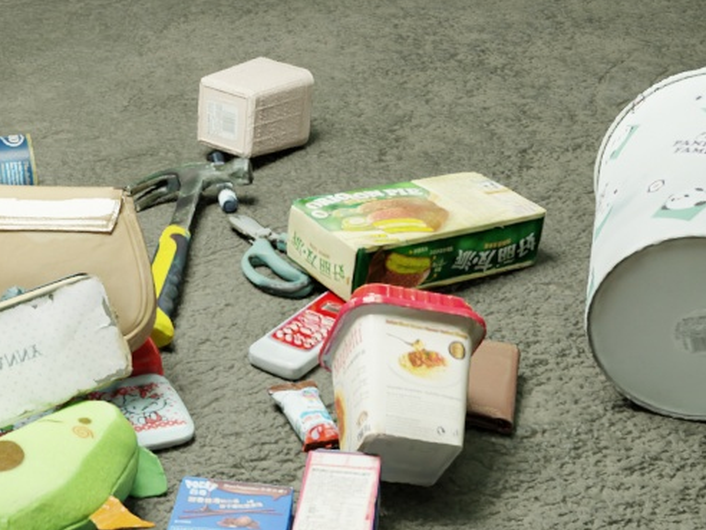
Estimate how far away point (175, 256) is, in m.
1.27
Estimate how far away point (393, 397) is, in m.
0.96
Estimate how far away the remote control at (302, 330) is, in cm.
118.8
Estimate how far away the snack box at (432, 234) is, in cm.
128.6
